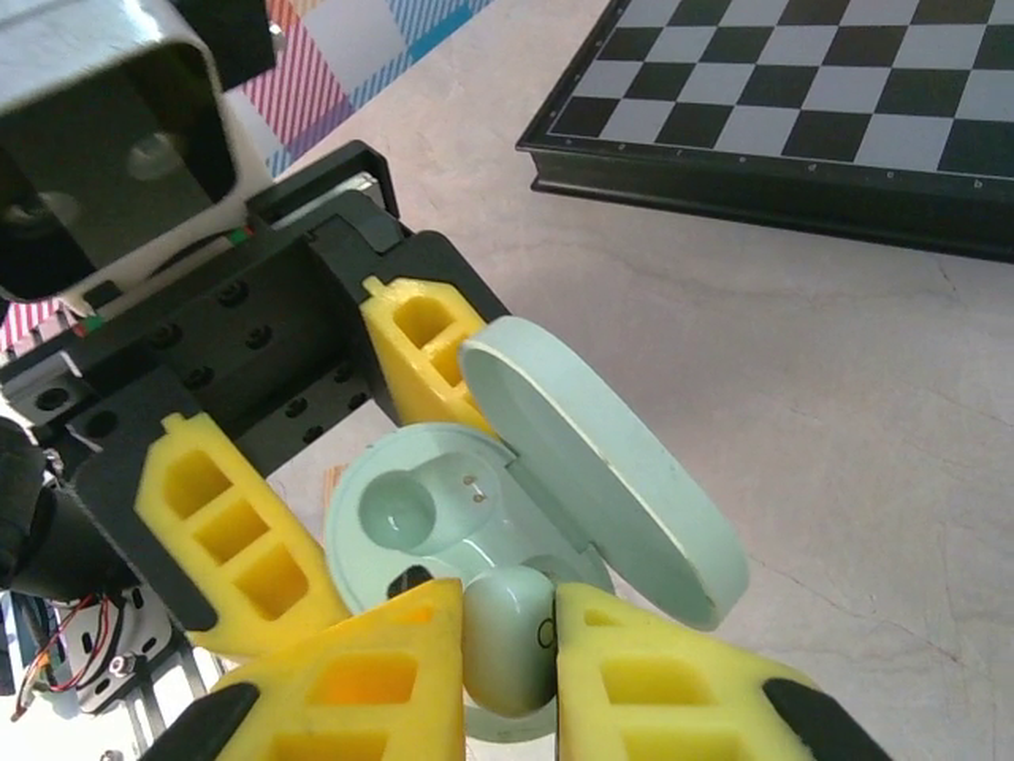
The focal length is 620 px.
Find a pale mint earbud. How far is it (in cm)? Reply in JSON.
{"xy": [507, 634], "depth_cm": 8.4}
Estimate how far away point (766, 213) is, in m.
0.39
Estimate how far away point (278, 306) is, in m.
0.14
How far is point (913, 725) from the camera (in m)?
0.25
